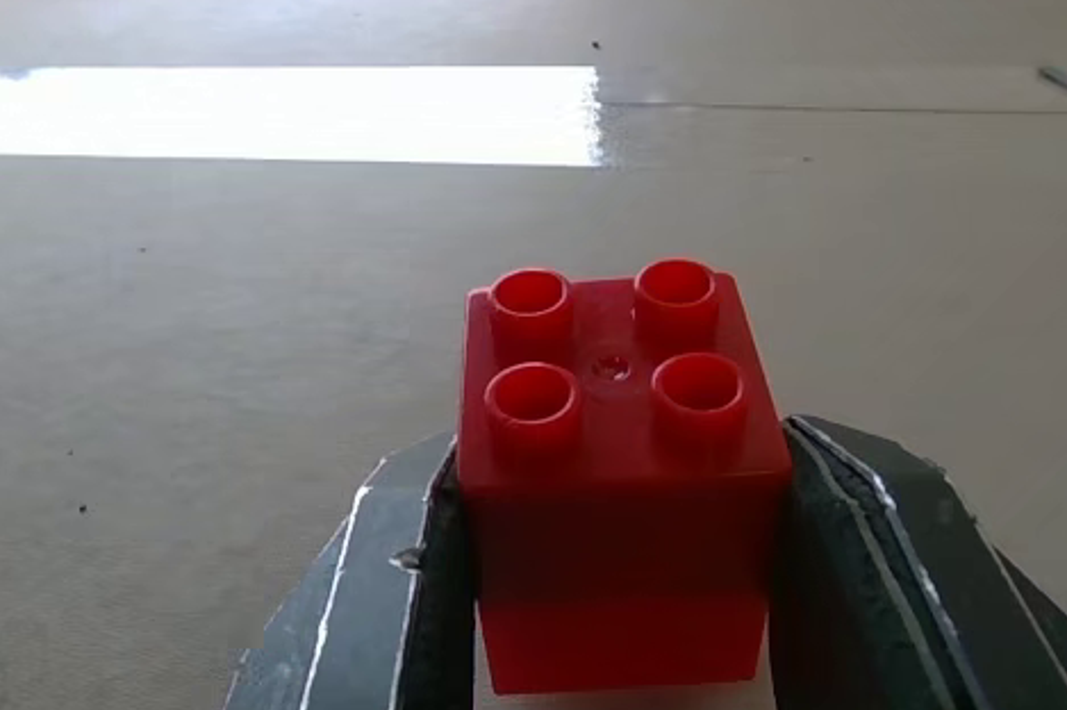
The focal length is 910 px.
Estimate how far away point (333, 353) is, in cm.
16.0
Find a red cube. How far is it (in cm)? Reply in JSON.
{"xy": [624, 449], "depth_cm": 8.2}
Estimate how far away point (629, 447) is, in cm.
8.2
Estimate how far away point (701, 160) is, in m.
0.200
